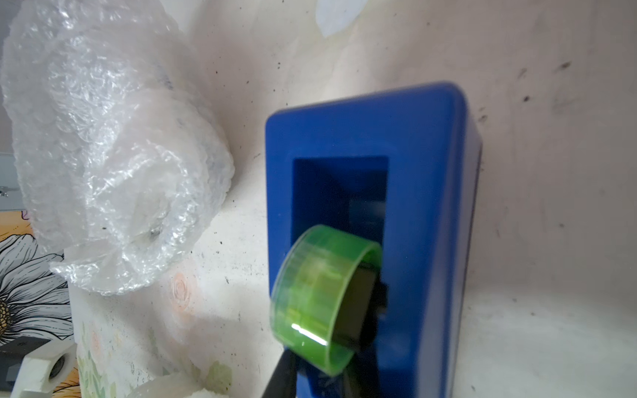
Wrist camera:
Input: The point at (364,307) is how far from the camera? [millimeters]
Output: Close to 67 mm.
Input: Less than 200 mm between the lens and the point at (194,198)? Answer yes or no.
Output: yes
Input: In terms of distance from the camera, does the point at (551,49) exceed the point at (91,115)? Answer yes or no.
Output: no
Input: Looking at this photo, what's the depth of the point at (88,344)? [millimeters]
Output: It's 520 mm away.
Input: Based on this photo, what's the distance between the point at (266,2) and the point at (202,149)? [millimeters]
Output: I get 111 mm.
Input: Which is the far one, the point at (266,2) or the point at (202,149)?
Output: The point at (266,2) is further.
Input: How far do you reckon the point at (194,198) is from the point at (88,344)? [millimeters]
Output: About 650 mm, straight-line.
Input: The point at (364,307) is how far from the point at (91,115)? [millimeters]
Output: About 185 mm.
